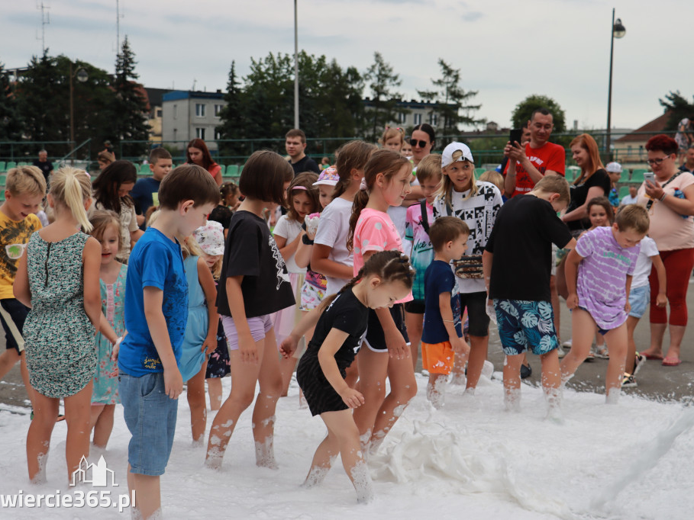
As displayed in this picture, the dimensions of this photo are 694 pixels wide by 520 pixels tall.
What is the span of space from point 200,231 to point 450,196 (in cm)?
201

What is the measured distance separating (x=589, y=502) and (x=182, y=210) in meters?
2.54

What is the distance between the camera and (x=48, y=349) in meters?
3.47

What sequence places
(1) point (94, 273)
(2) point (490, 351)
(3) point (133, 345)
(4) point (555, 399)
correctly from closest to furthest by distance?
(3) point (133, 345) < (1) point (94, 273) < (4) point (555, 399) < (2) point (490, 351)

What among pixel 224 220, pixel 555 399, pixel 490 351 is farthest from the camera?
pixel 490 351

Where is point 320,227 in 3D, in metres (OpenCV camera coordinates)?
(-0.17, -0.20, 4.24)

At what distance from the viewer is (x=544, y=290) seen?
4.84 metres

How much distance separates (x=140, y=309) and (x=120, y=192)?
3.27 meters

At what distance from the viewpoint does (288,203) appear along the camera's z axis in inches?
199

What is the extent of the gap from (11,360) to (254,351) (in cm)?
254

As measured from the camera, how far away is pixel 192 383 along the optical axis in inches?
169

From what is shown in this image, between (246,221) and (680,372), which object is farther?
(680,372)

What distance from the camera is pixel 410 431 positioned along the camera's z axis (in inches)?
169

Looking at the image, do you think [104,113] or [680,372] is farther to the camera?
[104,113]

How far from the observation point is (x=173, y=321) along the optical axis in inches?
120

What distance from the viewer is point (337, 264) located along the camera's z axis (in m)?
4.22

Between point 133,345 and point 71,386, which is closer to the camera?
point 133,345

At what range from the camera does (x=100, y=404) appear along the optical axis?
4.04m

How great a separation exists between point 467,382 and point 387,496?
213 cm

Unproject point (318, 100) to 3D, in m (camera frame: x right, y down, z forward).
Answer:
(-2.66, -15.09, 63.50)

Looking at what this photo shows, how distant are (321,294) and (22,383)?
286cm

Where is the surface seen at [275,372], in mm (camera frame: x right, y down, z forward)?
(-412, 647, 3876)

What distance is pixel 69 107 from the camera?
66.7m
